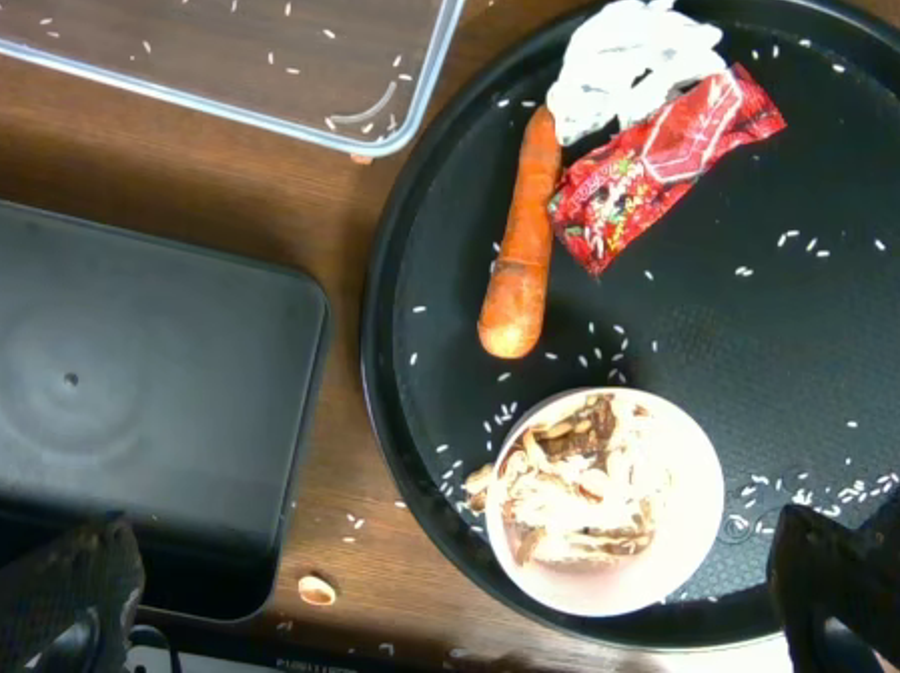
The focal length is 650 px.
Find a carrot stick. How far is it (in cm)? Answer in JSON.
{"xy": [516, 275], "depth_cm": 32.5}
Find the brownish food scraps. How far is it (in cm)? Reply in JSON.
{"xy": [570, 483], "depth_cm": 34.3}
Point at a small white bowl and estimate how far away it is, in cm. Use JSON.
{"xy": [690, 453], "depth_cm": 33.2}
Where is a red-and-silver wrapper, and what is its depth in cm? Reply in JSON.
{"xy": [660, 155], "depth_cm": 33.0}
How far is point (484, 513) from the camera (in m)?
0.368
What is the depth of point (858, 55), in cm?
33.7
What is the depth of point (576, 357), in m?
0.361
